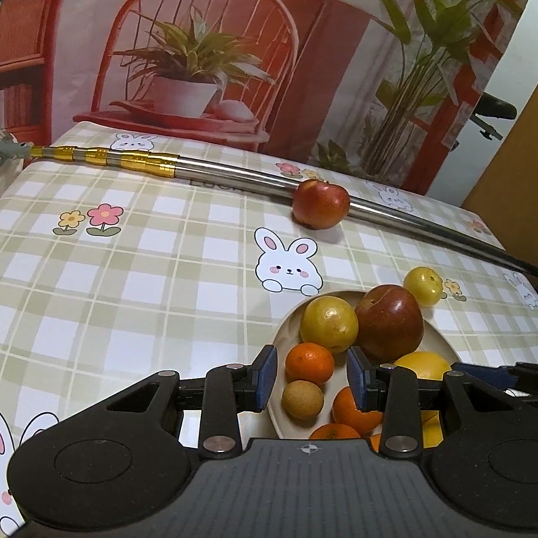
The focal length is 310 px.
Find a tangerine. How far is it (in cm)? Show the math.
Pixel: (307, 361)
Endpoints: (286, 357), (334, 367)
Size in pixels = √((334 - 286)² + (367 - 357)²) = 49 px
True size ≈ 3.5 cm
Depth = focal length × true size / size in pixels = 310 × 3.5 / 49 = 22.1 cm
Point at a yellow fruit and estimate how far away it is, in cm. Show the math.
Pixel: (328, 324)
Endpoints: (303, 312), (357, 333)
Size in pixels = √((357 - 303)² + (333 - 312)²) = 58 px
True size ≈ 4.4 cm
Depth = focal length × true size / size in pixels = 310 × 4.4 / 58 = 23.5 cm
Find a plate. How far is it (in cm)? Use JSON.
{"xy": [289, 428], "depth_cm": 19.3}
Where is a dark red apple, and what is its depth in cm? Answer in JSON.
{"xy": [390, 320], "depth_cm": 23.6}
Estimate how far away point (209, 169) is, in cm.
36.0
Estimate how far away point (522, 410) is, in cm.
6.3
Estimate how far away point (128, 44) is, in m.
0.399
